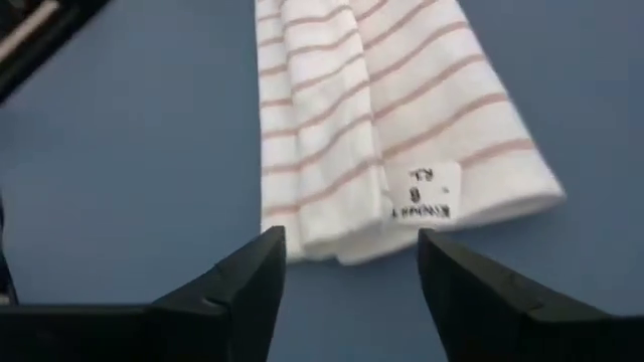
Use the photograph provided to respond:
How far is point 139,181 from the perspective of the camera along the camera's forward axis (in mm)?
284

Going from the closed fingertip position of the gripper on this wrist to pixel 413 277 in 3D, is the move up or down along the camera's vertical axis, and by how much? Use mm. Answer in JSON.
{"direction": "down", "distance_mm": 33}

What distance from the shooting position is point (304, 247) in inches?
6.84

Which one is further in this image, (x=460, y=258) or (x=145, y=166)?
(x=145, y=166)

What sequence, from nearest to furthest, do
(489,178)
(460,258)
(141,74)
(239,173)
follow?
(460,258) → (489,178) → (239,173) → (141,74)

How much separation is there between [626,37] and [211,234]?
286mm

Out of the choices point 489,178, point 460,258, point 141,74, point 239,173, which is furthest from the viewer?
point 141,74

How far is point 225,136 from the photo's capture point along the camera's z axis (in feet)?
0.883

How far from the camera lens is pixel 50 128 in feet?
1.221

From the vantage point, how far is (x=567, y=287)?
0.496 ft

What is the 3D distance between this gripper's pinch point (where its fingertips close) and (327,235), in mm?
53

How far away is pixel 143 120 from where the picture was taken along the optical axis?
1.040 feet

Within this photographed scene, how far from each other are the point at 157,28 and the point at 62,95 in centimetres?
14.5

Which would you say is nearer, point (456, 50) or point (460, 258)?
point (460, 258)

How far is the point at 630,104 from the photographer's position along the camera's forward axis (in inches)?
6.77

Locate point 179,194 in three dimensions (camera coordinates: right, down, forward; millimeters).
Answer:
(-116, 10, 261)

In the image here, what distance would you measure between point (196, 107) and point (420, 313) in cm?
25.0

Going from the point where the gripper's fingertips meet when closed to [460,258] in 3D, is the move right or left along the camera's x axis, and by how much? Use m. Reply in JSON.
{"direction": "right", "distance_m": 0.023}

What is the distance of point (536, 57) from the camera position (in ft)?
0.657

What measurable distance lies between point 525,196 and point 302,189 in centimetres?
11.7

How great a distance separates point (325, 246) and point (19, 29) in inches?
23.33

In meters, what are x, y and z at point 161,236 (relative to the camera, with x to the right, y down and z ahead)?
(-0.125, 0.042, 0.251)

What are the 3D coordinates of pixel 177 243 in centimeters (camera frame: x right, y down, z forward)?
(-10.9, 4.6, 24.3)

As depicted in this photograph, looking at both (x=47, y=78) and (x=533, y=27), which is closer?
(x=533, y=27)

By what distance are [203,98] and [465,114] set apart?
226 mm

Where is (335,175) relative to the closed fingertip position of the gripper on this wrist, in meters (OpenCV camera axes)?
(-0.004, -0.022, 0.066)

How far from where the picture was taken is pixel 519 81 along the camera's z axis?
198 millimetres
